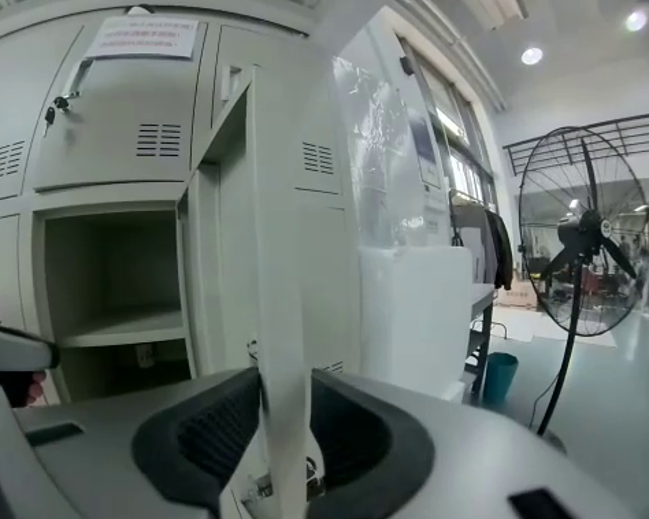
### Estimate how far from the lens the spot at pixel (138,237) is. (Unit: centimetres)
47.5 centimetres

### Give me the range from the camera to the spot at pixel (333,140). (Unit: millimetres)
430 millimetres

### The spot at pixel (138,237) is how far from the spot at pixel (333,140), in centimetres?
61.3 centimetres

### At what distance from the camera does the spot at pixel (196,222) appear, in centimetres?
16.2 centimetres

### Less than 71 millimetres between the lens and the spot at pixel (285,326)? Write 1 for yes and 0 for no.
0

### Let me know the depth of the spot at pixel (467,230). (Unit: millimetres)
1685 millimetres

